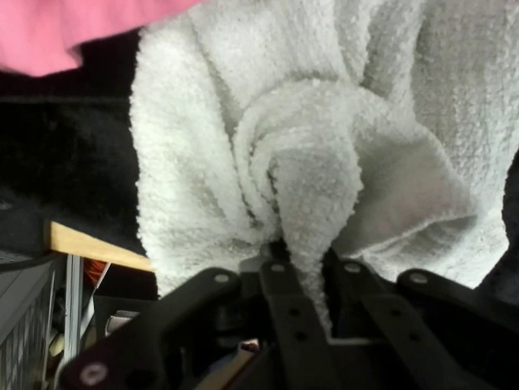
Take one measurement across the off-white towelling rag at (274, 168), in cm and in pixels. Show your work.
Actual span ≈ 12.7 cm
Endpoints: (140, 168), (508, 168)
Span in the image = 508 - 140 = 368 px
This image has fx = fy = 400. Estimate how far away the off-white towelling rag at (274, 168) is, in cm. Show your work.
Depth = focal length × actual span / span in the image = 400 × 12.7 / 368 = 13.8 cm
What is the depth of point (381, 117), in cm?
13.4
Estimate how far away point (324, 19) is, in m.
0.128
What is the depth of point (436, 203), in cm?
13.0
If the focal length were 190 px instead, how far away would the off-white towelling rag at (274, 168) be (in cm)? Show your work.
Depth = focal length × actual span / span in the image = 190 × 12.7 / 368 = 6.6 cm
